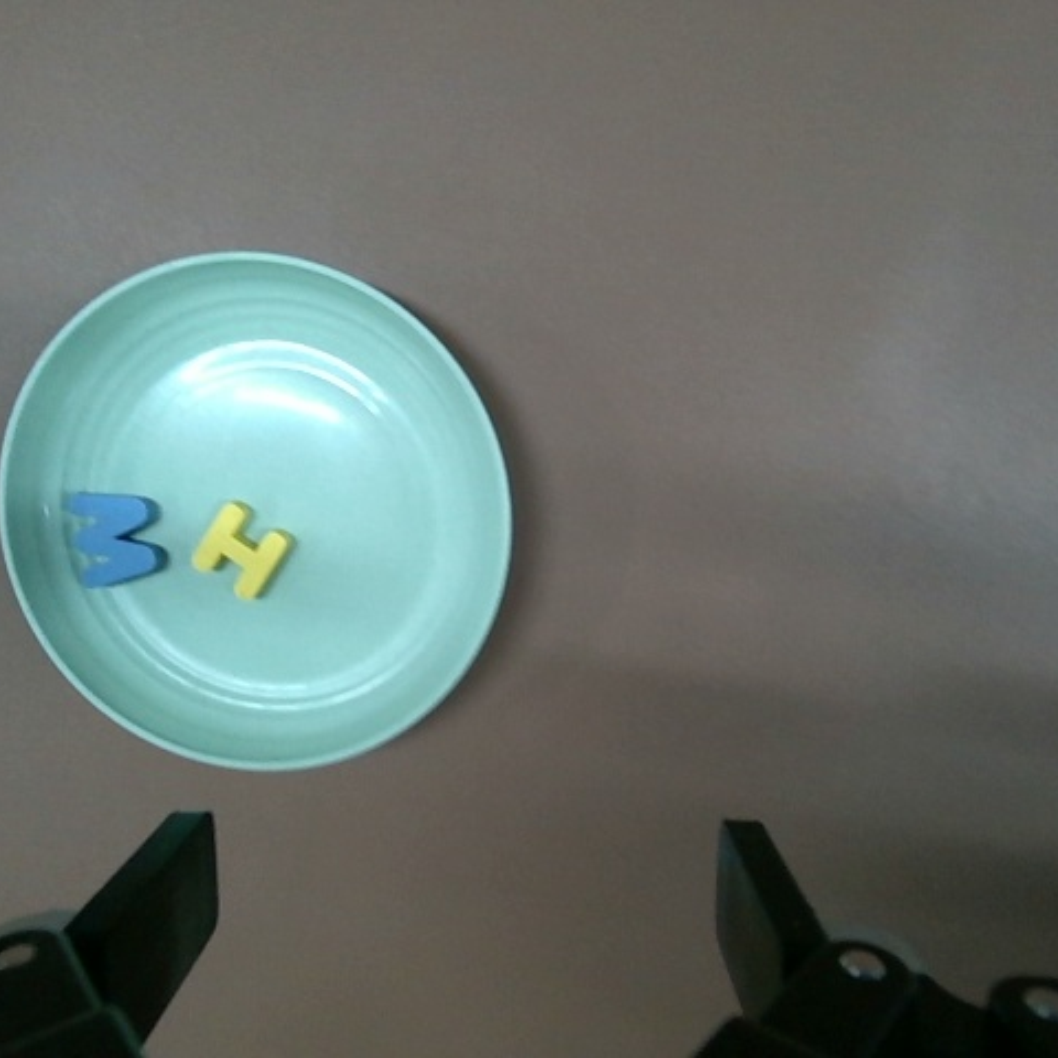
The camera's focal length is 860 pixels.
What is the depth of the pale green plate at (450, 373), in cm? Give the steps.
True size ≈ 19.9 cm
Edge pixels: (255, 254), (255, 770)
Apparent size = 770 - 254 = 516 px
Distance = focal length * true size / apparent size = 860 * 19.9 / 516 = 33.2 cm
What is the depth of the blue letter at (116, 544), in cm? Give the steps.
True size ≈ 3.5 cm
Edge pixels: (107, 495), (124, 582)
Apparent size = sqrt((124 - 107)^2 + (582 - 495)^2) = 89 px
Distance = focal length * true size / apparent size = 860 * 3.5 / 89 = 33.8 cm
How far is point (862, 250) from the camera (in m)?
0.33
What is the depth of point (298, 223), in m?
0.33
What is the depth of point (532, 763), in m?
0.36
